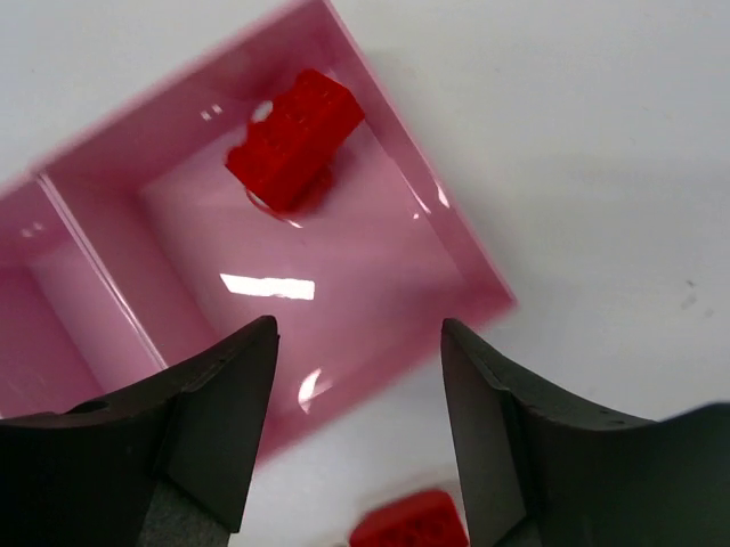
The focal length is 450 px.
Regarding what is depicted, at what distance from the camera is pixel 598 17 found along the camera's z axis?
0.263 meters

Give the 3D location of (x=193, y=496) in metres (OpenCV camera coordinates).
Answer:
(-0.034, 0.042, 0.082)

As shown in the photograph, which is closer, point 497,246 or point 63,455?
point 63,455

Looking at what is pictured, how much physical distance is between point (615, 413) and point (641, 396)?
0.239 m

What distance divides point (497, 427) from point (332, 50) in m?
0.214

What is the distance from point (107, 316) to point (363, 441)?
0.168 metres

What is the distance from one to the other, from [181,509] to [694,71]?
13.20 inches

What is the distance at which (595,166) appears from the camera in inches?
10.48

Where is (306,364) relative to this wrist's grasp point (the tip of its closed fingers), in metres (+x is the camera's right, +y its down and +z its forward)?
(-0.035, 0.036, 0.113)

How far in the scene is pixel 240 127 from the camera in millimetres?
255

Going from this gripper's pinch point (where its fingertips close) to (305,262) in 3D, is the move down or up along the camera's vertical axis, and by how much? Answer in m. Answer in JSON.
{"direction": "up", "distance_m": 0.023}

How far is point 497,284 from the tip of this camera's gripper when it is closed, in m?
0.084

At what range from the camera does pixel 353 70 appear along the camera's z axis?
0.220 meters

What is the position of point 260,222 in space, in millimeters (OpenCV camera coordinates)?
(-66, -28, 260)

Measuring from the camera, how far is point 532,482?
63mm

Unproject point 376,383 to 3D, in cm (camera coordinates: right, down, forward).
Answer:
(0.1, 5.2, 20.6)

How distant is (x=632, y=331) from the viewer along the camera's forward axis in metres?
0.269

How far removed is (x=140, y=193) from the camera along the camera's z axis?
25.8 centimetres

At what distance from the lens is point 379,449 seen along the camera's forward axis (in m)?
0.268

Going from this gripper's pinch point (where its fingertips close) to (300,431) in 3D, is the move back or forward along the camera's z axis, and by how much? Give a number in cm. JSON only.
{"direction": "forward", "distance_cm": 5.3}

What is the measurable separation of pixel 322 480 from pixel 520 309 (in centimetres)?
15.7

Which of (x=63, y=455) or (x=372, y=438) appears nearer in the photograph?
(x=63, y=455)

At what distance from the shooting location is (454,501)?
0.268 m

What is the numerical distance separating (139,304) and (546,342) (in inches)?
8.75
